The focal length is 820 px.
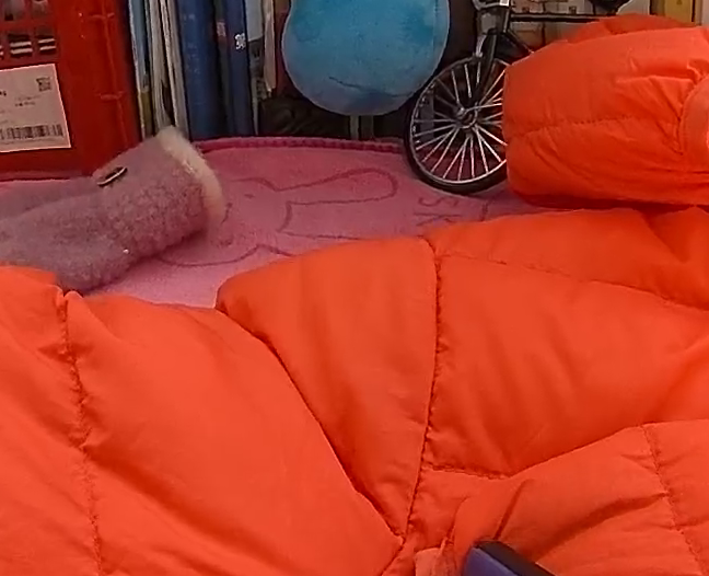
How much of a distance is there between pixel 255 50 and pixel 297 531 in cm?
26.1

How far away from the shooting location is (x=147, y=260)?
29.1 centimetres

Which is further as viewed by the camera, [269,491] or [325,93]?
[325,93]

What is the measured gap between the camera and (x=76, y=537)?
0.450ft

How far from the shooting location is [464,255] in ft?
0.688

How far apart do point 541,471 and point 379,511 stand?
0.110 ft

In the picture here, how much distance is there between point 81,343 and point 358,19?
0.651 feet

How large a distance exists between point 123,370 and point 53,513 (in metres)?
0.037

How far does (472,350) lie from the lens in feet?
0.602

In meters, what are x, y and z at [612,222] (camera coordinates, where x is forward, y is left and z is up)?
(0.218, -0.072, 0.019)

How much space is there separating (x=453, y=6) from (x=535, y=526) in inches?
10.58

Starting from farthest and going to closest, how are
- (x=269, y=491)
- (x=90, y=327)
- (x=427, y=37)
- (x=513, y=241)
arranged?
1. (x=427, y=37)
2. (x=513, y=241)
3. (x=90, y=327)
4. (x=269, y=491)

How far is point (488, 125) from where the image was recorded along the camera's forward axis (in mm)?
340

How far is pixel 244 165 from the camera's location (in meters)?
0.353

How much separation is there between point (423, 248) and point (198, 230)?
0.354 feet

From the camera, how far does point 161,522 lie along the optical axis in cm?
14.3

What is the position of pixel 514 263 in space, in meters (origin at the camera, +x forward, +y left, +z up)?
(0.208, -0.041, 0.007)

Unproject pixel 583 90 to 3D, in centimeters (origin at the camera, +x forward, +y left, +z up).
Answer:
(22.1, -6.6, 5.6)

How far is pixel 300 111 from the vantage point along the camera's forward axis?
36.4 centimetres

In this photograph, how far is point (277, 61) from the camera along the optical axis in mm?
357

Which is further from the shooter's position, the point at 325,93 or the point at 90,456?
the point at 325,93

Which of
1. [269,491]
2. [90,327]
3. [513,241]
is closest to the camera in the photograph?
[269,491]
